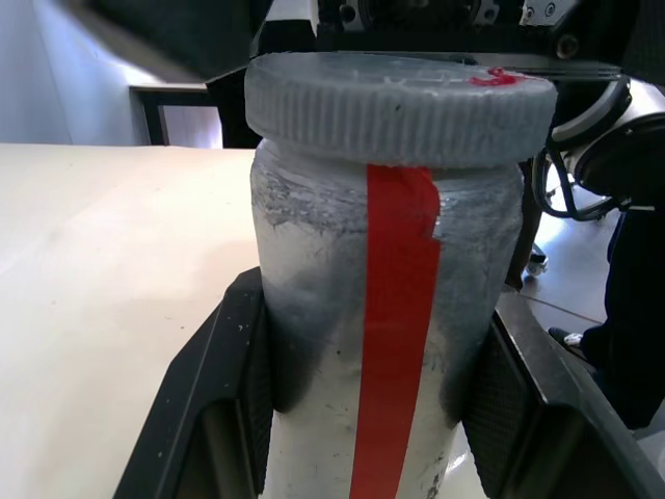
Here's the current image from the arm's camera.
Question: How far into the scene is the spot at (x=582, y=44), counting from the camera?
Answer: ~84 mm.

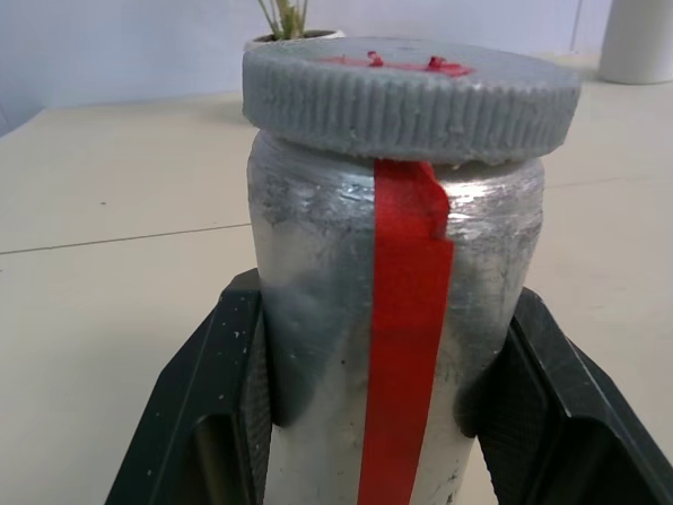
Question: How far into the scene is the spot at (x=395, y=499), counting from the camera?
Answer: ~74 mm.

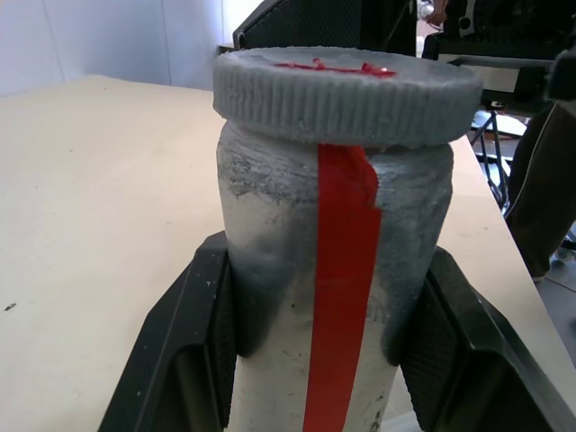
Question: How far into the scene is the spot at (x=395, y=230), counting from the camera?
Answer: ~59 mm.

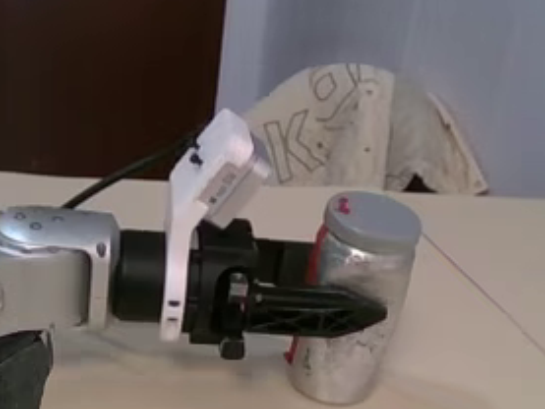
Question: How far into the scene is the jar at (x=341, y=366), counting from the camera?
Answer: ~413 mm.

